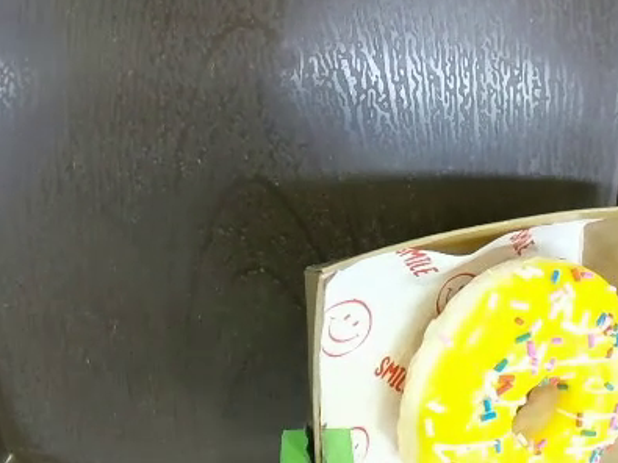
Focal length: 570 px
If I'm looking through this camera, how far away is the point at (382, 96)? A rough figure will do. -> 0.18 m.
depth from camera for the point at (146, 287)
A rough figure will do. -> 0.20 m.
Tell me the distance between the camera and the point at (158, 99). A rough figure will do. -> 0.18 m.
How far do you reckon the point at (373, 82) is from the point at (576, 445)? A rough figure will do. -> 0.14 m.
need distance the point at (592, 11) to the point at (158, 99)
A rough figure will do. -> 0.15 m.
